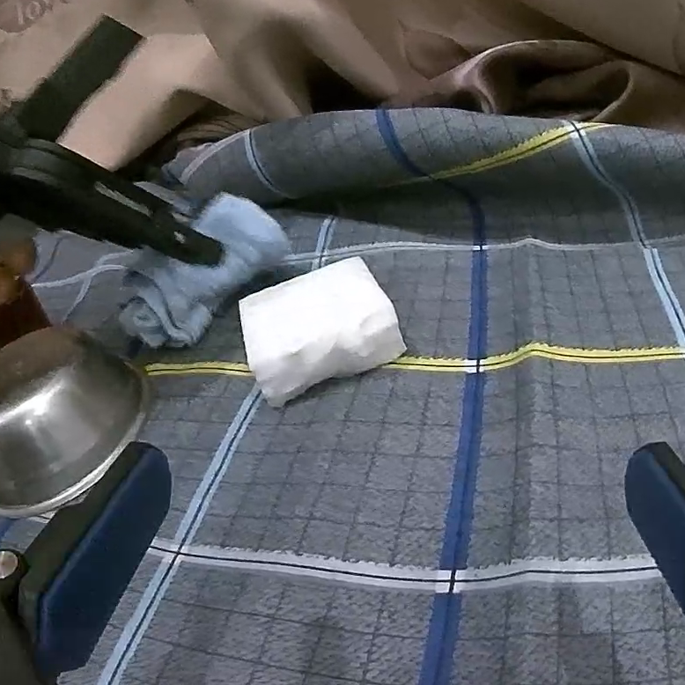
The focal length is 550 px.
If the right half of the photo were blacked out, could you still see the shiny steel bowl located at (50, 408)?
Answer: Yes
Is the right half of the image free of the shiny steel bowl located at (50, 408)?
Answer: Yes
